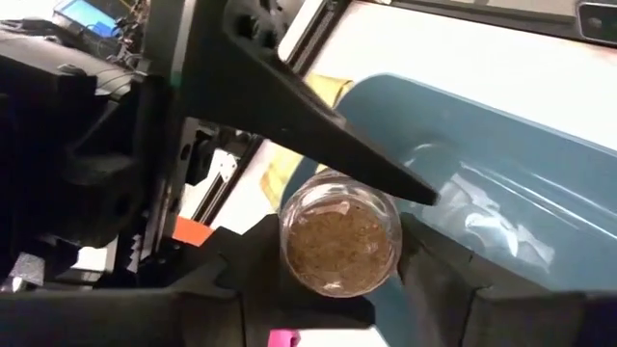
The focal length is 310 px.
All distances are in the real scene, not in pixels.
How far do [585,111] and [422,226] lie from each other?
0.259m

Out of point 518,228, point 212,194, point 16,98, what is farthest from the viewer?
point 212,194

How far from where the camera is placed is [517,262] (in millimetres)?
254

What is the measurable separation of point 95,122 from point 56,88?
1.3cm

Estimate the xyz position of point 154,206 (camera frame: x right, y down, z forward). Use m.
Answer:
(-0.050, 0.010, 0.101)

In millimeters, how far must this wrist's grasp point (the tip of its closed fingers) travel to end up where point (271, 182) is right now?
423

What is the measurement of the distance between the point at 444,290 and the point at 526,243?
23.6cm

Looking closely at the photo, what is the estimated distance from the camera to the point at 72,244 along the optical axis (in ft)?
0.287

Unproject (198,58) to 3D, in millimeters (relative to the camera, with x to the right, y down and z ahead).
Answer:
(-25, -27, 70)

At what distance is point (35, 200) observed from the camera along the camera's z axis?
3.05 inches

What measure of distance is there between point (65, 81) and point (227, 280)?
59 millimetres

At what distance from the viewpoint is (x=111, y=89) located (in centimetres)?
8.2

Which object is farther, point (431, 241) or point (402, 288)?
point (402, 288)

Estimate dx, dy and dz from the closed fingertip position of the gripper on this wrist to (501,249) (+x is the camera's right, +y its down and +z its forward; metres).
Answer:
(0.154, 0.043, 0.156)

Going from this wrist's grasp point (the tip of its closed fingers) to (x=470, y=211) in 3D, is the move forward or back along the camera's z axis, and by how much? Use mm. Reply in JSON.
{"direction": "forward", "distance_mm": 184}

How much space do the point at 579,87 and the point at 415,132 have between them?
14.0cm

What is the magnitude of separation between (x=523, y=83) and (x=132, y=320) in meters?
0.361

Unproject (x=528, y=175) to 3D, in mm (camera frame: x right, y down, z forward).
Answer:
(189, -1, 268)

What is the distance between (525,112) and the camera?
0.944 ft

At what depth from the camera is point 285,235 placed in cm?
9.1

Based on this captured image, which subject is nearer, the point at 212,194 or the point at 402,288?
the point at 402,288

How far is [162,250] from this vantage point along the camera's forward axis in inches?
4.34

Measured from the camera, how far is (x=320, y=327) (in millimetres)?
98

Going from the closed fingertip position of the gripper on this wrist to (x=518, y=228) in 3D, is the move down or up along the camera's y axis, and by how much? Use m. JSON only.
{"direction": "down", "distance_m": 0.025}

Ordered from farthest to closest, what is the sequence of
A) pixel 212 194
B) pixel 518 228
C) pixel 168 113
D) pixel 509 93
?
pixel 212 194 > pixel 509 93 > pixel 518 228 > pixel 168 113

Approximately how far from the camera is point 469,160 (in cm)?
31.0
